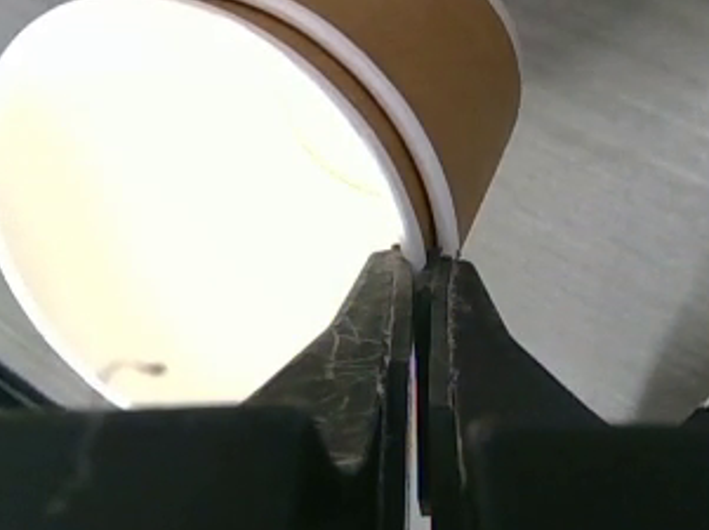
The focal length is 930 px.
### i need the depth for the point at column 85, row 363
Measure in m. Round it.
0.18 m

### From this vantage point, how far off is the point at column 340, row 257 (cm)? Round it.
19 cm

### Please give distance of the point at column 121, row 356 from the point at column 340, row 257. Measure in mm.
47 mm

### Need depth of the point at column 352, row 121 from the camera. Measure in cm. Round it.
13 cm

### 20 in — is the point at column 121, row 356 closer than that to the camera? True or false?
true

